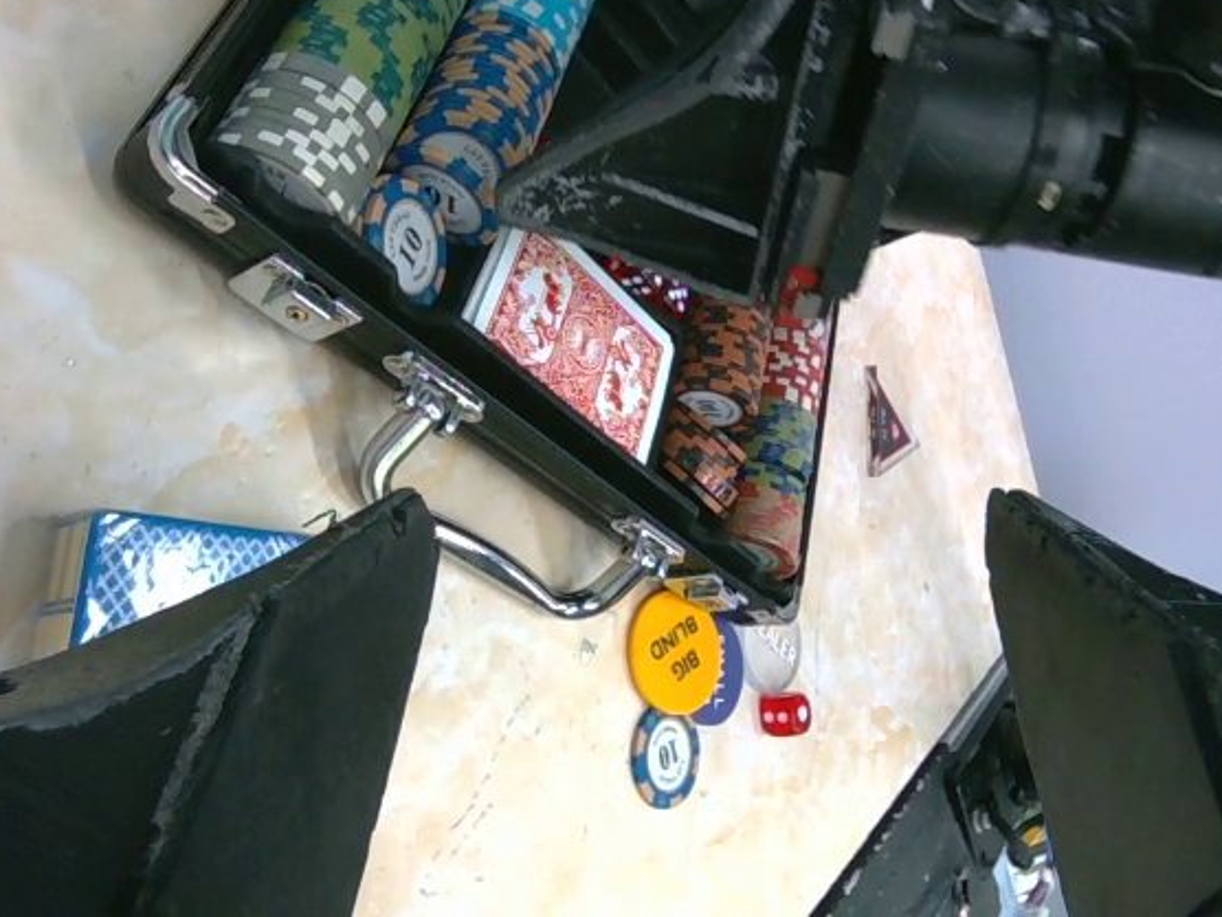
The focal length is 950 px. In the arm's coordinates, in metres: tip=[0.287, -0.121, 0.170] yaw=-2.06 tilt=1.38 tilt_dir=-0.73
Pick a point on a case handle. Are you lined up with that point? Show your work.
Case handle: pixel (436, 401)
Spot straight below the gripper: (223, 617)
Offset right in the image ≈ 0.035 m
Offset up in the image ≈ 0.063 m
Image right, in the arm's axes = (cos(yaw), sin(yaw)) = (cos(-2.06), sin(-2.06)) = (-0.470, -0.883)
Image up, in the arm's axes = (-sin(yaw), cos(yaw)) = (0.883, -0.470)
Move = offset right × image right + offset up × image up = 0.035 × (-0.470, -0.883) + 0.063 × (0.883, -0.470) = (0.039, -0.061) m
Goal = tip + move = (0.287, -0.121) + (0.039, -0.061) = (0.326, -0.182) m
Length of the move = √(0.039² + (-0.061)²) = 0.072 m
Lined up (within 0.02 m)? 0.072 ≥ 0.02, so no
